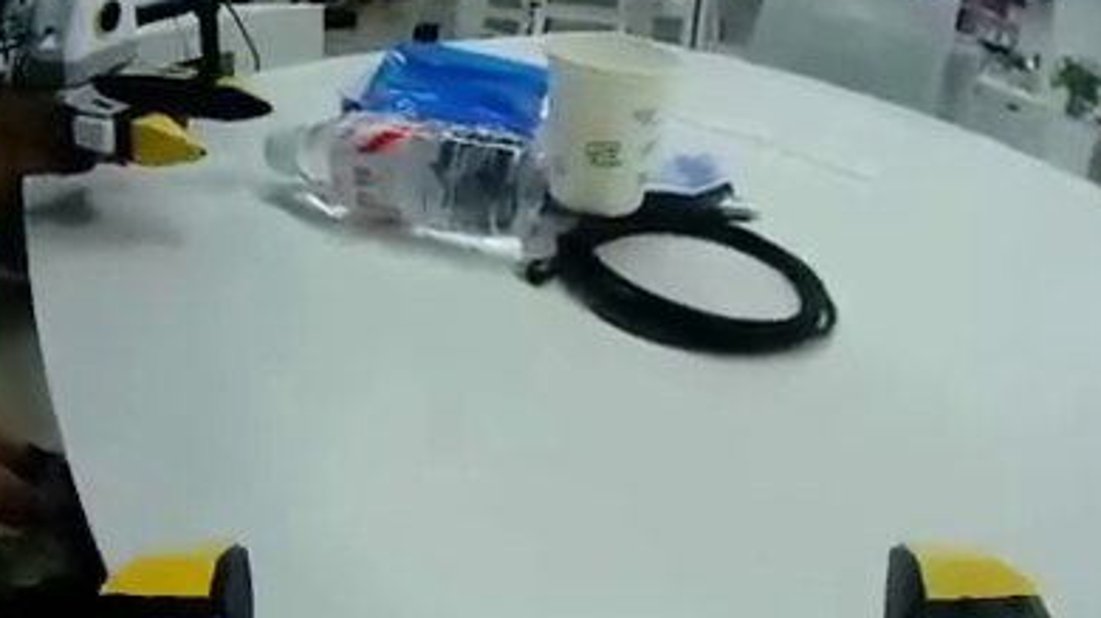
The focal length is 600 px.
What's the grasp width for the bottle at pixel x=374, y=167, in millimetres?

About 54 millimetres.

